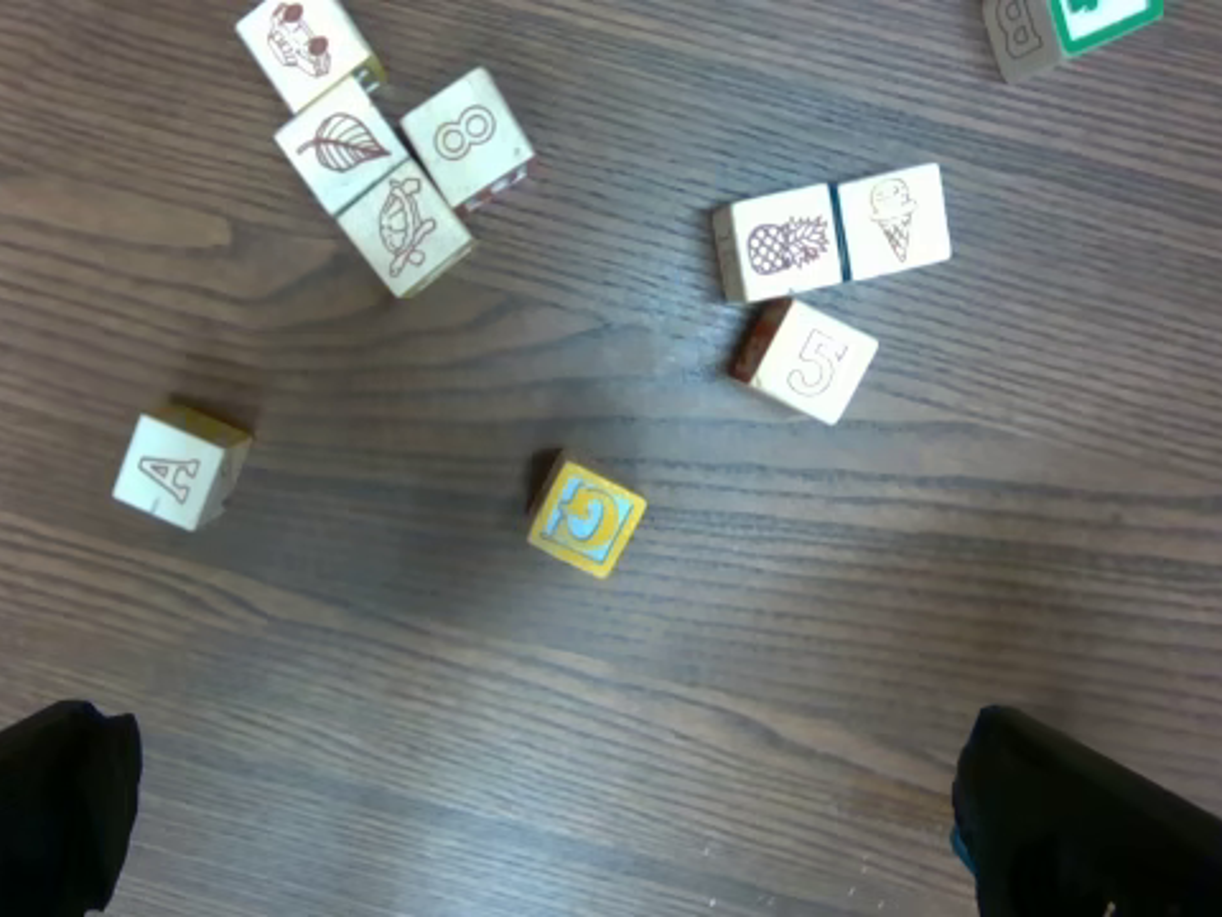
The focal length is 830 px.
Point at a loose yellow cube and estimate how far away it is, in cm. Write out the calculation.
Pixel: (584, 515)
Edge pixels: (540, 496), (626, 540)
Apparent size = √((626 - 540)² + (540 - 496)²) = 97 px
Physical size ≈ 3.1 cm
Depth = focal length × physical size / apparent size = 830 × 3.1 / 97 = 26.5 cm
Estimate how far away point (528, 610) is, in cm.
30.3
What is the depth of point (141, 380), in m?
0.29
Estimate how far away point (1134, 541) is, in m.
0.29
